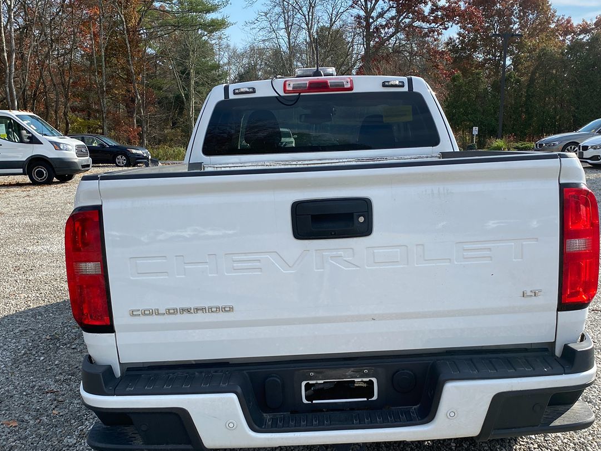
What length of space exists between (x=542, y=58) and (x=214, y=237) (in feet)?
117

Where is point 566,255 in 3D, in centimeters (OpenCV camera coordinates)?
(108, 12, 220)

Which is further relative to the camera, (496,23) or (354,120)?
(496,23)

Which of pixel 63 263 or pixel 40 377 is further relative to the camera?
pixel 63 263

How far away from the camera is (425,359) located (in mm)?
2272

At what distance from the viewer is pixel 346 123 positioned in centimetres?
392

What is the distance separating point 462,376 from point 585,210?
83 centimetres

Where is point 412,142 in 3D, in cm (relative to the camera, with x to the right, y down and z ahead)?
(78, -57, 385)

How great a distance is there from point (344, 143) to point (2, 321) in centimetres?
394

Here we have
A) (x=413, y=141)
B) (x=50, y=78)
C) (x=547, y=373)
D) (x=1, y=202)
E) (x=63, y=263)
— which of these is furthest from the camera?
(x=50, y=78)

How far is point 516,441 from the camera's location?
3111mm

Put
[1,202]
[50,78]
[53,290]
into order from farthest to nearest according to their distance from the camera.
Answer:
[50,78], [1,202], [53,290]

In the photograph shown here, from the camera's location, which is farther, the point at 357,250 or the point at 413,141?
the point at 413,141

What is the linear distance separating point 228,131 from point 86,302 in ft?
6.67

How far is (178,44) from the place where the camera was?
1528 inches

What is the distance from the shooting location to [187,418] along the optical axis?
7.12ft

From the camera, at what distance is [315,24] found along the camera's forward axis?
30181mm

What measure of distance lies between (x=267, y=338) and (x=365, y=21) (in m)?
28.5

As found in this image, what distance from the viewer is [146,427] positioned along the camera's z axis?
2.24 m

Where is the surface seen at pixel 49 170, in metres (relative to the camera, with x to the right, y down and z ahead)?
(-8.07, -1.74, 18.26)

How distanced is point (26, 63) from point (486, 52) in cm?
2928

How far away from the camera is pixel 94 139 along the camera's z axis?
25.2 meters

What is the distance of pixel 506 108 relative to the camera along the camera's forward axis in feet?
113
